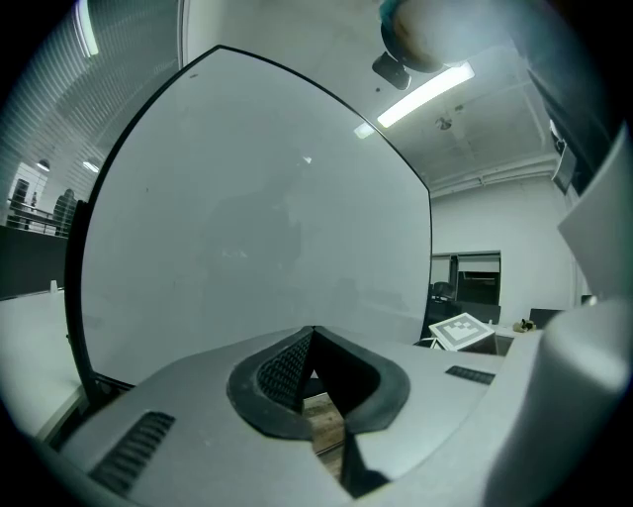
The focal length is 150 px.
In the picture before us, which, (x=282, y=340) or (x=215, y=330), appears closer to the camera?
(x=282, y=340)

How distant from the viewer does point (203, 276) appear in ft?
0.61

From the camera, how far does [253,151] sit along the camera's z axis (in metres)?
0.22

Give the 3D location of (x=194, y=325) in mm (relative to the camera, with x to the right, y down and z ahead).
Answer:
(-179, 107, 172)

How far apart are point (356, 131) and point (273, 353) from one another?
54.3 cm

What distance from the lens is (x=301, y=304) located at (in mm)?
268

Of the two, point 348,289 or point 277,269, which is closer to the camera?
point 277,269

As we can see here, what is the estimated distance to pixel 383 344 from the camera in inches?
2.95

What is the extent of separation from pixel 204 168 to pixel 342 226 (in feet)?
0.93

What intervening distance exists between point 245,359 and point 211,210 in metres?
0.21

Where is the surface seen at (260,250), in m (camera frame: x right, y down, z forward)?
(-0.089, -0.005, 0.232)

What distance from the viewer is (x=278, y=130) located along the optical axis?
247mm

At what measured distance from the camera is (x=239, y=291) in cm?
21.3

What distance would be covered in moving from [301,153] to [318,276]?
25.4 centimetres

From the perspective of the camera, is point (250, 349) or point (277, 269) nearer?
point (250, 349)

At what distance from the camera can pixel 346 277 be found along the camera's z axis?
327mm

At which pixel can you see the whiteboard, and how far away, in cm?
(257, 218), 23.0 cm

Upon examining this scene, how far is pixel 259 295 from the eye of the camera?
0.750ft
